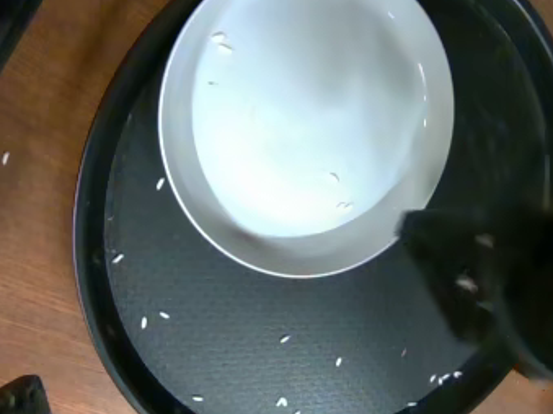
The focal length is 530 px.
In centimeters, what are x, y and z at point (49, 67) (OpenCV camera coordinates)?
(-11.4, -7.0, 27.5)

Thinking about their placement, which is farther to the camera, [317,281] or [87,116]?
[317,281]

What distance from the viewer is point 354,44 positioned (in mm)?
324

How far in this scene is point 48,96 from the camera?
278mm

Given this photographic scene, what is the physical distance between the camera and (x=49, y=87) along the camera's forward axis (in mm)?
277

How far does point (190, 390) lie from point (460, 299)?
0.611 ft

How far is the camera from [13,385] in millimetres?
89

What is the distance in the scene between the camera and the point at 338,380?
0.379 meters

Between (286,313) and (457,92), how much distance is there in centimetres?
19.1

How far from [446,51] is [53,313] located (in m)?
0.292

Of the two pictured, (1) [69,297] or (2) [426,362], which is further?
(2) [426,362]

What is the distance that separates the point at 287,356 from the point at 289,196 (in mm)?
111

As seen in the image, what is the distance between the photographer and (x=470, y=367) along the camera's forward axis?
0.420 meters

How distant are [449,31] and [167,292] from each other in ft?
0.810

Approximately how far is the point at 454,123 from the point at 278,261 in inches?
6.14

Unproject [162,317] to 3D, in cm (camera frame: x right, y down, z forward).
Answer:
(-6.8, 6.6, 32.2)

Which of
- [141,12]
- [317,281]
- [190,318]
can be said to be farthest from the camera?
[317,281]

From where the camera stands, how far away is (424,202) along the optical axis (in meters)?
0.359

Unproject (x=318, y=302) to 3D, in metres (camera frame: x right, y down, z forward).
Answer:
(0.029, 0.065, 0.357)

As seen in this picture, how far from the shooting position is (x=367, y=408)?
0.394 metres

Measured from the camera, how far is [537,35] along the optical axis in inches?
13.63

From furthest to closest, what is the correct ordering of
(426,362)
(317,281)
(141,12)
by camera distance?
(426,362), (317,281), (141,12)

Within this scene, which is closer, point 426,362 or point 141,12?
point 141,12
